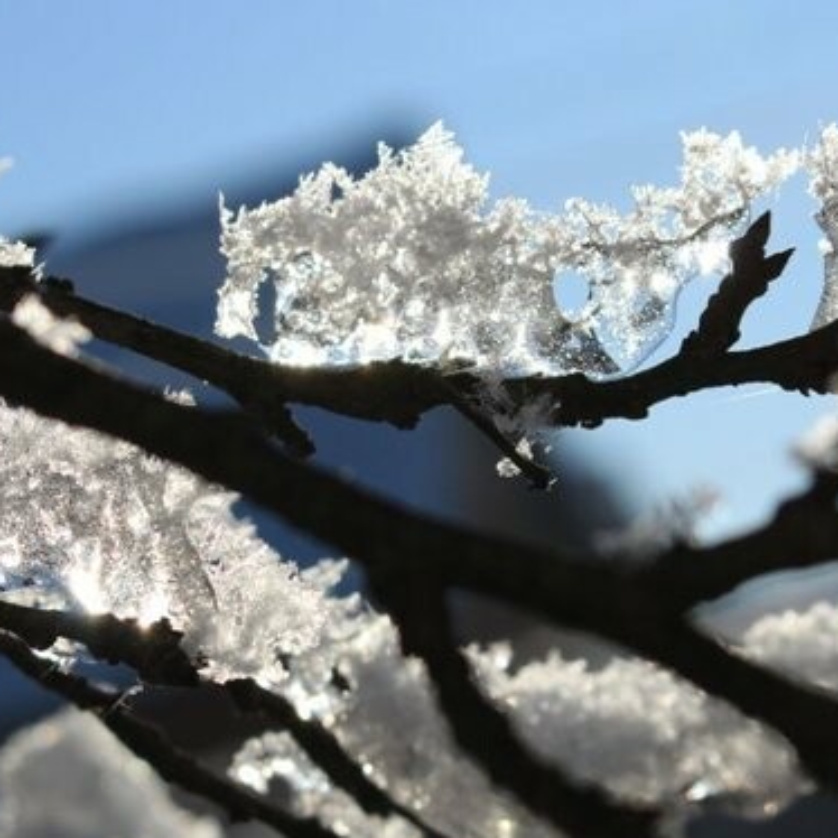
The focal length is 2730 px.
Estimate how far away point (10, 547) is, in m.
0.25
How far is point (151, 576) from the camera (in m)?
0.24
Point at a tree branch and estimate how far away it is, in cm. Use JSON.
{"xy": [662, 377], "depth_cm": 23.9}
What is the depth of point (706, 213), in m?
0.25
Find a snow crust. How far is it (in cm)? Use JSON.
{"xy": [482, 261], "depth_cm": 24.0}
